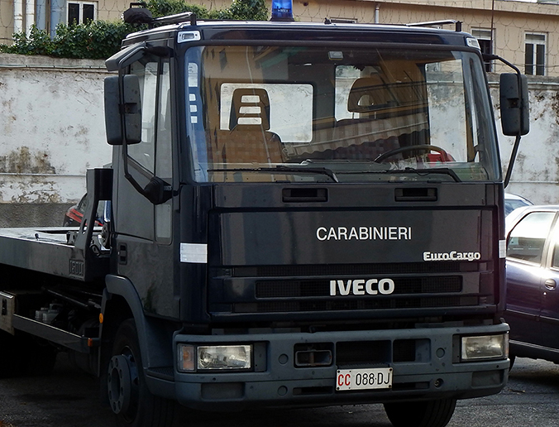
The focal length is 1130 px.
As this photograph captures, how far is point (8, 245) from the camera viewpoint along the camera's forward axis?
9.38m

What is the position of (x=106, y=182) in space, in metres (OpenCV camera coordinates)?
(-1.18, -0.21, 7.69)

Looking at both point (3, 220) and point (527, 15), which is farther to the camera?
point (527, 15)

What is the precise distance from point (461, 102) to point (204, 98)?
64.6 inches

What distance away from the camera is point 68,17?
96.1 ft

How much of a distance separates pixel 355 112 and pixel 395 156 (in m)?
0.37

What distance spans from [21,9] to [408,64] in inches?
858

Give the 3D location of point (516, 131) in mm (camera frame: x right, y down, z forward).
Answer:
(1504, -517, 7190)

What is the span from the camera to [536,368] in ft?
36.3

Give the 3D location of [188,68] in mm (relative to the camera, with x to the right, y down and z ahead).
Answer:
(-530, -850, 6612)

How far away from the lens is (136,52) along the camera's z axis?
7083 millimetres

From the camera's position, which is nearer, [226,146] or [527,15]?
[226,146]

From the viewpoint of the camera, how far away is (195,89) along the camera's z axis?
659 centimetres

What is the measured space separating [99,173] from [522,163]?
52.1 feet

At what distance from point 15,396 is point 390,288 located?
3814mm

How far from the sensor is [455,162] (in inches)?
275

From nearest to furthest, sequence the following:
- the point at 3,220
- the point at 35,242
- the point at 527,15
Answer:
the point at 35,242 → the point at 3,220 → the point at 527,15

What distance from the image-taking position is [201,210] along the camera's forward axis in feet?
21.1

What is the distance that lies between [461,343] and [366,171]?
1.20m

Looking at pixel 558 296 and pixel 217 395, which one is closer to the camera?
pixel 217 395

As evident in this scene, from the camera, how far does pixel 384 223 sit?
6.70 meters

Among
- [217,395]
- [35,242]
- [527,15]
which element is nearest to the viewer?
[217,395]

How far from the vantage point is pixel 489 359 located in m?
7.03
